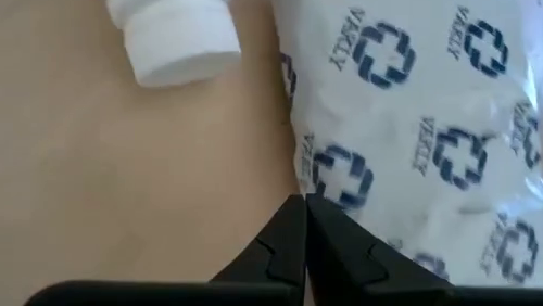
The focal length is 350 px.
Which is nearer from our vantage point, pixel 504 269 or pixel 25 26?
pixel 25 26

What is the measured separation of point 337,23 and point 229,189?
0.245 ft

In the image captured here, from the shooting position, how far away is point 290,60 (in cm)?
13.0

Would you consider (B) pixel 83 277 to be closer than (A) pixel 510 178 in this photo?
Yes

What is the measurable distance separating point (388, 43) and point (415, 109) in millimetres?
25

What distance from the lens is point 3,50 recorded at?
0.360ft

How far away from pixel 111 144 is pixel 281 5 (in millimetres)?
80

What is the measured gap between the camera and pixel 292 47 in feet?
0.420

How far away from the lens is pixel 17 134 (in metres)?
0.110

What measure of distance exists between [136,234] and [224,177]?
0.039 metres

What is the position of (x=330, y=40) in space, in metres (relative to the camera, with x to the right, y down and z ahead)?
(0.021, -0.040, 0.123)

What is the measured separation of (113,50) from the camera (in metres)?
0.125

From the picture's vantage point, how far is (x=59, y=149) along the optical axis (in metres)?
0.115

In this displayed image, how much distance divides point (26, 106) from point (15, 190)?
27 mm

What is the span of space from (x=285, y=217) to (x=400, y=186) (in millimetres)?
57

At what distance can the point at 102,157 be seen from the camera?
0.121 m

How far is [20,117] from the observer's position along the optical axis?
0.110 metres

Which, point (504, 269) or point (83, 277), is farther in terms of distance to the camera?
point (504, 269)

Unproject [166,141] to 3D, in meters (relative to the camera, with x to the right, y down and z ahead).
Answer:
(-0.040, -0.004, 0.132)

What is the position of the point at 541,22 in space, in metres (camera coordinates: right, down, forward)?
(0.202, -0.098, 0.266)

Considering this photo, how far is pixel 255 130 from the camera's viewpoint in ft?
0.491
